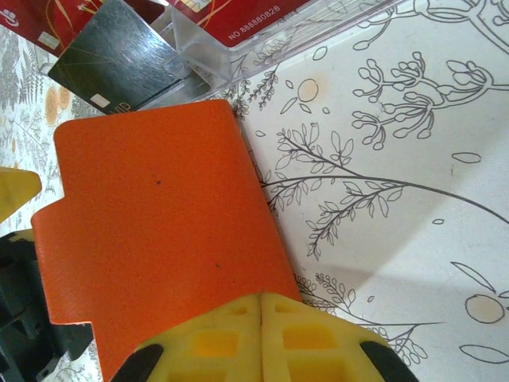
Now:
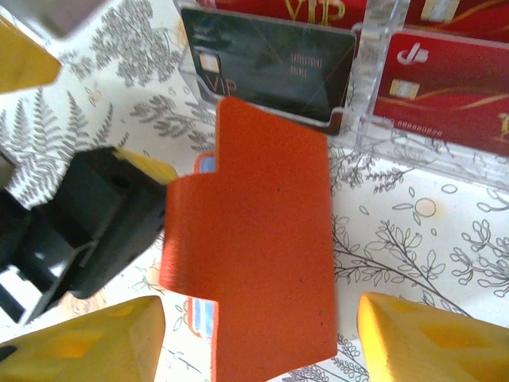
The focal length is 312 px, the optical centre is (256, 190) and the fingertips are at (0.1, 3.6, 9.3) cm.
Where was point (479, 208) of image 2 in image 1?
[357, 51]
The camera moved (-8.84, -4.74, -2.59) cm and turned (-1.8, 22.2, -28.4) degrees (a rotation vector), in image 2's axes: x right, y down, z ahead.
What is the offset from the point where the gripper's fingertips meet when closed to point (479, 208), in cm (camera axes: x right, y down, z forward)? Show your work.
Match in image 1: (357, 51)
Lens distortion: small
Corrected for the turn = (357, 51) rotated by (1.8, -22.2, 28.4) degrees = (290, 84)
Disparity in x = 290 − 479 = -189 px
Pixels from centre = 290 − 256 = 34 px
Depth = (focal length × move right − pixels from centre × move ahead) ÷ disparity = (312 × (-8.84) − 34 × (-2.59)) ÷ (-189) = (-2758.08 − (-88.06)) ÷ (-189) = -2670.02 ÷ (-189) = 14.1 cm
Right of the camera = (x − centre x) × depth ÷ focal length = (479 − 256) × 14.1 ÷ 312 = 10.1 cm
Down from the camera = (y − centre y) × depth ÷ focal length = (208 − 190) × 14.1 ÷ 312 = 0.8 cm
From the fingertips = (right, down, depth) − fingertips = (10.1, 0.8, 14.1) − (0.1, 3.6, 9.3) = (10.0, -2.8, 4.8) cm
Would closing now pinch that exact spot? no
